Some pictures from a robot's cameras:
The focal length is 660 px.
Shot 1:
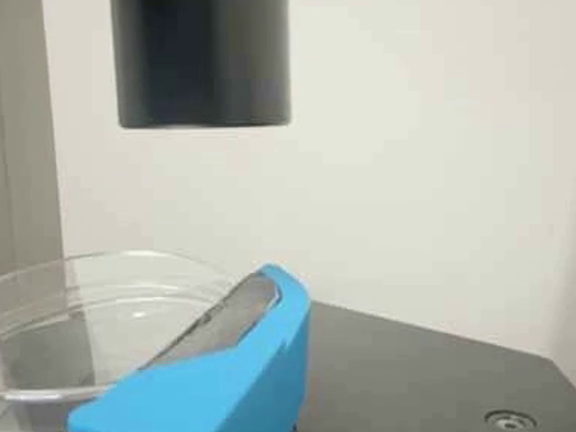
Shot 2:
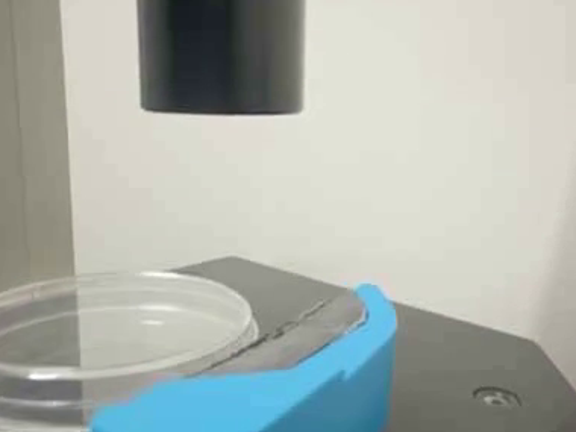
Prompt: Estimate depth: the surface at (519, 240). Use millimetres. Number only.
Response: 440

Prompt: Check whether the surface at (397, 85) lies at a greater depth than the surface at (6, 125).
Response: yes

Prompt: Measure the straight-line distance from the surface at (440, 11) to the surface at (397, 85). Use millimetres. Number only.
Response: 56

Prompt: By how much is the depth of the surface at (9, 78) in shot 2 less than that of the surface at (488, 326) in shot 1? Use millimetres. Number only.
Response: 163

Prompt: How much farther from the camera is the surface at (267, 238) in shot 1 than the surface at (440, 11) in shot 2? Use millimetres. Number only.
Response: 95

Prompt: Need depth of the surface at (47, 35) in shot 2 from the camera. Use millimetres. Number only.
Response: 283

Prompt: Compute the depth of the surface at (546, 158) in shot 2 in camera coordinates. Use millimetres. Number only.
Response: 419

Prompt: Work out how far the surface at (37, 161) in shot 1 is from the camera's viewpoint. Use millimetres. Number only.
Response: 286

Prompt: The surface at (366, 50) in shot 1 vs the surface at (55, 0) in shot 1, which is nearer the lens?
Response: surface at (366, 50) in shot 1

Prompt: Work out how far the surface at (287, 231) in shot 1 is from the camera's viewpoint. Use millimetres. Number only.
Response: 522

